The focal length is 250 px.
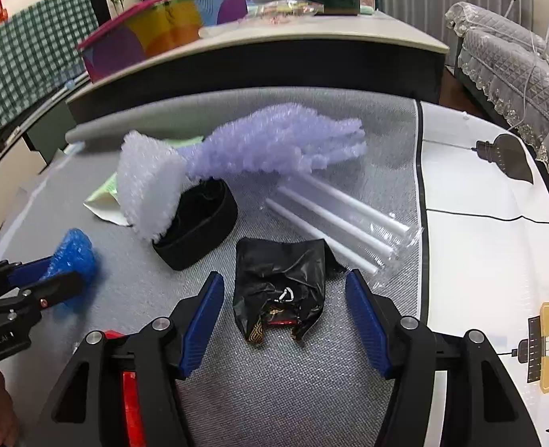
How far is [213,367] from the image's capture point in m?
0.110

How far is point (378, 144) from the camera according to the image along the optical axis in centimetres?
17.7

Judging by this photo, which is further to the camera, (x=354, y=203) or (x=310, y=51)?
(x=310, y=51)

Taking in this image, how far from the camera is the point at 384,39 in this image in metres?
0.141

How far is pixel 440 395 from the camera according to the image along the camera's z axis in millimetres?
76

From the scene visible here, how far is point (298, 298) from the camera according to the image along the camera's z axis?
0.106 metres

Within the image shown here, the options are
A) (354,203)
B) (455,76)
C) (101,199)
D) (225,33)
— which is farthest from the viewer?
(455,76)

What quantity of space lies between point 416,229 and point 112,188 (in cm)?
27.4

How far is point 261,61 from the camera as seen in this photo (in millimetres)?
188

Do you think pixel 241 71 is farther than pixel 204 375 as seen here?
Yes

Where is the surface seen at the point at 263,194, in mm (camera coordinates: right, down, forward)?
(-8, -21, 179)

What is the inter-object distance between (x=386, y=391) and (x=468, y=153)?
0.617ft

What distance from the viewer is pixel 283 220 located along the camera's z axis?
0.162 meters

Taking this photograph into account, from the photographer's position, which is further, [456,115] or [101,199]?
[101,199]

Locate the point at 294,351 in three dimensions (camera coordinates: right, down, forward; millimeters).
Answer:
(9, 64, 110)

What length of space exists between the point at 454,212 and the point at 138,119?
0.332 meters

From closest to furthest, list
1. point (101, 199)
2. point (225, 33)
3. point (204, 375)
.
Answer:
point (204, 375) < point (101, 199) < point (225, 33)

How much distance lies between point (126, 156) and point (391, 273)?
0.567 feet

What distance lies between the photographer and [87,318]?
0.133m

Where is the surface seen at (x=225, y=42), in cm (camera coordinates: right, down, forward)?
(-4.9, -17.2, 18.4)

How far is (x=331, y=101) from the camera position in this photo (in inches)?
7.03

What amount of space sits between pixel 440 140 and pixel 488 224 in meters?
0.081

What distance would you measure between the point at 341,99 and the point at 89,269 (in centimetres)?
23.5
